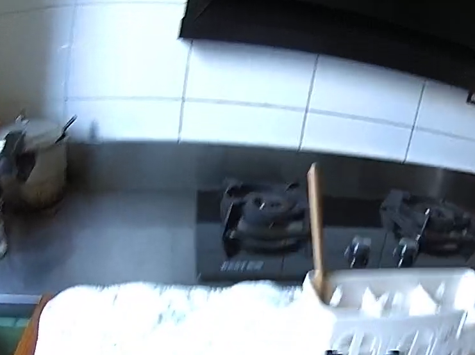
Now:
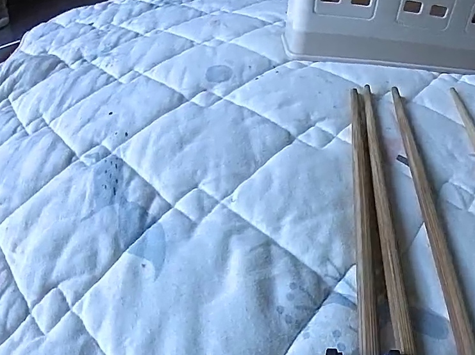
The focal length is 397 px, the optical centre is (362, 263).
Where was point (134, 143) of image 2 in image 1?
out of view
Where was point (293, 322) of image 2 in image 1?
out of view
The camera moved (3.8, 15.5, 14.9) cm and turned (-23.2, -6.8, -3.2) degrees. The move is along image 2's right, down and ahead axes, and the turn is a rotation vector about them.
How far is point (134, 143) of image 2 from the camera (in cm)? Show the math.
In image 1: out of view, so can't triangulate
Depth: about 18.0 cm
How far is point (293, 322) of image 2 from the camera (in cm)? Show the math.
In image 1: out of view, so can't triangulate
Depth: about 13.5 cm
